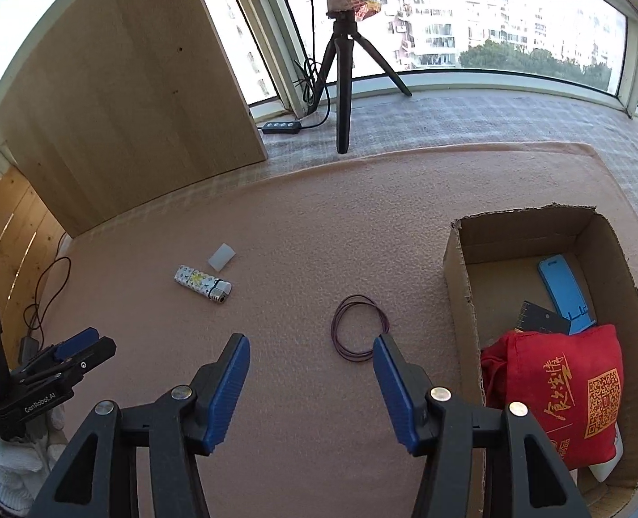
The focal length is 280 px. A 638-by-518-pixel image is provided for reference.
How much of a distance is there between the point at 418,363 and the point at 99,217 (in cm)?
60.6

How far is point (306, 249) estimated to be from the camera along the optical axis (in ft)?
0.909

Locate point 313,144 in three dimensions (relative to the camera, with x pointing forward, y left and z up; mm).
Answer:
(372, 6, 163)

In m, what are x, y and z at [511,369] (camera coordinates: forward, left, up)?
(0.121, -0.111, -0.062)

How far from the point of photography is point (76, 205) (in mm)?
404

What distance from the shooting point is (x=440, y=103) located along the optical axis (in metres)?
0.371

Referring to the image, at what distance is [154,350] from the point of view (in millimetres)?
259

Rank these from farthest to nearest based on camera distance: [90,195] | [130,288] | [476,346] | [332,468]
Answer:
[90,195] → [130,288] → [332,468] → [476,346]

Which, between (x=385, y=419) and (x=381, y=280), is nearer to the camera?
(x=385, y=419)

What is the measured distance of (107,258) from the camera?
377 millimetres

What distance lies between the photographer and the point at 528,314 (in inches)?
6.40

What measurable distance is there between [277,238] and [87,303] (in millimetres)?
354

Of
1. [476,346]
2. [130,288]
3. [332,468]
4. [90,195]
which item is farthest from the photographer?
[90,195]

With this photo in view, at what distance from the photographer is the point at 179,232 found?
348 mm

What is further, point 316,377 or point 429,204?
point 429,204

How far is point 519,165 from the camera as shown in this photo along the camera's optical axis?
0.269 meters

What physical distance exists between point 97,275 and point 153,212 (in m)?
0.153

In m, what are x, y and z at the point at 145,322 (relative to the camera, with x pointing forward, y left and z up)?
(0.283, 0.210, -0.075)

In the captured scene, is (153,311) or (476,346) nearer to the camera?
(476,346)

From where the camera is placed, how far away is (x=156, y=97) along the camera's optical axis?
28.6 cm

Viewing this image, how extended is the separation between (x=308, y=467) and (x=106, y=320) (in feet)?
1.094

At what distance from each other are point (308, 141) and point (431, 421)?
1.267 feet

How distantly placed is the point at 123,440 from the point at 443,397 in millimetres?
97
